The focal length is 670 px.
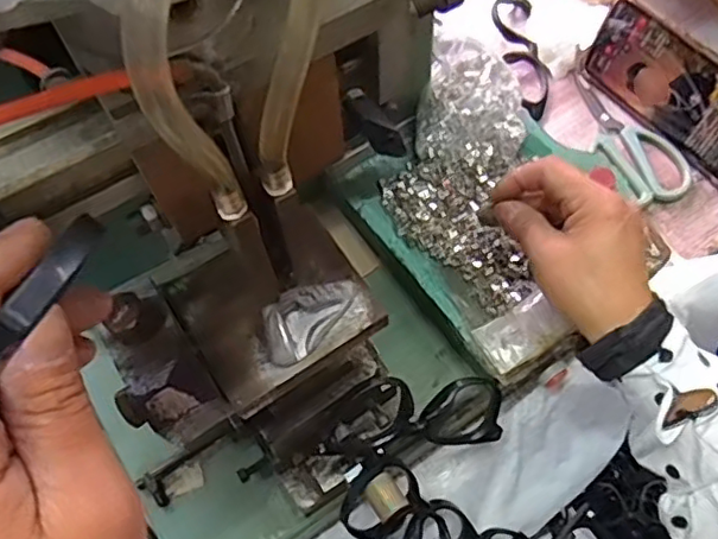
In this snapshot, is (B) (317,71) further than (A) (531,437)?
No

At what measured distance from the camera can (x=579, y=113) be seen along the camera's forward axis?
58.5 centimetres

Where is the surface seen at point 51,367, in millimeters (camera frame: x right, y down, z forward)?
(-77, 25, 174)

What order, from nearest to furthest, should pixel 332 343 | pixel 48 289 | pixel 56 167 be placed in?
pixel 48 289 < pixel 56 167 < pixel 332 343

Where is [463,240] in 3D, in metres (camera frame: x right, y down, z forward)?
(0.071, -0.020, 0.453)

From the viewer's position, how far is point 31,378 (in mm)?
171

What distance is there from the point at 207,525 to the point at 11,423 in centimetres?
25.2

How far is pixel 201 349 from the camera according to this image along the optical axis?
29.8cm

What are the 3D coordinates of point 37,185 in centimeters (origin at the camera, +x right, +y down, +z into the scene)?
(-8.8, -2.3, 19.0)

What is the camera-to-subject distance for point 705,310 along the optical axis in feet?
1.640

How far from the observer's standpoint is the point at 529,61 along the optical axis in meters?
0.597

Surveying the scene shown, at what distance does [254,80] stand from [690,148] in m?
0.471

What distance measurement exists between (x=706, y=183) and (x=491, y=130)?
0.206 m

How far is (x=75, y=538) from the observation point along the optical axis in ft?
0.547

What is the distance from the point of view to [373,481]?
1.199 feet

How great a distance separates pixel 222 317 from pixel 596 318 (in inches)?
7.69

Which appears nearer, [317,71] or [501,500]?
[317,71]

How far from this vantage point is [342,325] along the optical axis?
29.7cm

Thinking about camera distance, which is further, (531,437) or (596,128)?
(596,128)

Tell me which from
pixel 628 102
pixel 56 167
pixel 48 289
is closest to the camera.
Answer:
pixel 48 289

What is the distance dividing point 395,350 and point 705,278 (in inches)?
9.45

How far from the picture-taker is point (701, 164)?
53.9 cm

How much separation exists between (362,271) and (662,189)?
25.9 centimetres
